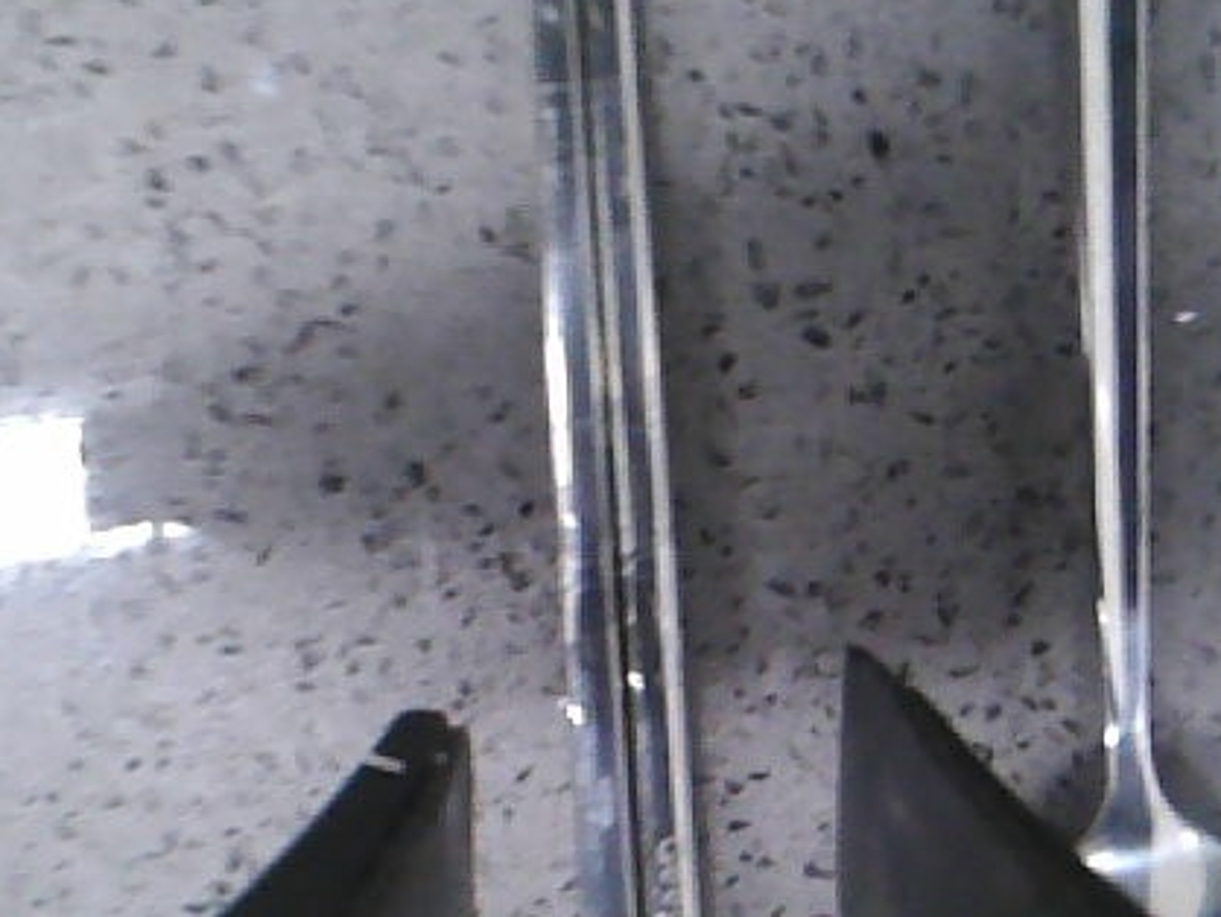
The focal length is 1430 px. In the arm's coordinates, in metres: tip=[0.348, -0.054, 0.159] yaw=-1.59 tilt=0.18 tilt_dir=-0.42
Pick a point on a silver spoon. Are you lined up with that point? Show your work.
Silver spoon: pixel (1120, 395)
Spot straight below the gripper: (641, 636)
Offset right in the image: about 0.053 m
Offset up in the image: about 0.025 m
Image right, in the arm's axes = (cos(yaw), sin(yaw)) = (cos(-1.59), sin(-1.59)) = (-0.019, -1.000)
Image up, in the arm's axes = (-sin(yaw), cos(yaw)) = (1.000, -0.019)
Move = offset right * image right + offset up * image up = 0.053 * (-0.019, -1.000) + 0.025 * (1.000, -0.019) = (0.024, -0.053) m
Goal = tip + move = (0.348, -0.054) + (0.024, -0.053) = (0.372, -0.107) m
Length of the move = sqrt(0.024^2 + (-0.053)^2) = 0.058 m
Lined up (within 0.02 m)? 0.058 >= 0.02, so no
